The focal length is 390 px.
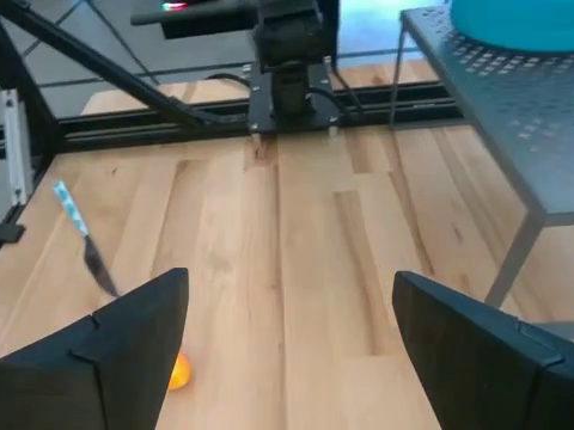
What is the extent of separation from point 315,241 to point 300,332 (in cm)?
10.5

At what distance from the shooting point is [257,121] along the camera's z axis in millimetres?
536

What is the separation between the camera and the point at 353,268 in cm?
38.7

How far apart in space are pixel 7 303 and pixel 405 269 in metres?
0.406

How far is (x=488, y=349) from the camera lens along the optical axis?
0.231 ft

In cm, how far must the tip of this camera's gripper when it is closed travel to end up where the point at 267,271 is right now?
28.4

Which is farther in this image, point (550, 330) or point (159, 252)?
point (159, 252)

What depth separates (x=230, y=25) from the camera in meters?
0.809

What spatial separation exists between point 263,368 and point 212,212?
7.82 inches

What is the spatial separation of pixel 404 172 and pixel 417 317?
40.9 cm

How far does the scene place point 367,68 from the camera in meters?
0.663

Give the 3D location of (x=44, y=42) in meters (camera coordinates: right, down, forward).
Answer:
(-0.292, -0.209, 0.446)

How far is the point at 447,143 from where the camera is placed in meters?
0.513

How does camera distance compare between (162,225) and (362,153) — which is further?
(362,153)

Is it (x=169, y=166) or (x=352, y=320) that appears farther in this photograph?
(x=169, y=166)

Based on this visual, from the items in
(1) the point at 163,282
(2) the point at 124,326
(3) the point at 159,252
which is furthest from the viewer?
(3) the point at 159,252

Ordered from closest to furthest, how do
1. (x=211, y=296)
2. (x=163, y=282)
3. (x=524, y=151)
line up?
1. (x=163, y=282)
2. (x=524, y=151)
3. (x=211, y=296)

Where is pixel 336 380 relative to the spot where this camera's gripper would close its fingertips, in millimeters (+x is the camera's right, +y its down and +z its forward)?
(36, 114, 203)

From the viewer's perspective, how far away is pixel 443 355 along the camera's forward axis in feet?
0.276

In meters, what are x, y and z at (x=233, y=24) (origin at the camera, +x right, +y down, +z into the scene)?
(-0.113, -0.401, 0.807)

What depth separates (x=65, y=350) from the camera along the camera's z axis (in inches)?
2.31

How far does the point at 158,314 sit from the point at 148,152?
508 millimetres

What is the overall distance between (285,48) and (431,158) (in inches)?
8.86

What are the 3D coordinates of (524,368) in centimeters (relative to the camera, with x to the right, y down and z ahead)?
(3.7, 2.4, 6.3)

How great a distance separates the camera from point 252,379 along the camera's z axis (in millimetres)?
316

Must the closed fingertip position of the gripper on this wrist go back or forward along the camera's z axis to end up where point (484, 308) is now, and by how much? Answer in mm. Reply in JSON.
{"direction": "back", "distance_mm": 27}

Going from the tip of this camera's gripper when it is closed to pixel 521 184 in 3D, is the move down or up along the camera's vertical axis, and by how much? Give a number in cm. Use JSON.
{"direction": "up", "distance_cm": 3.8}
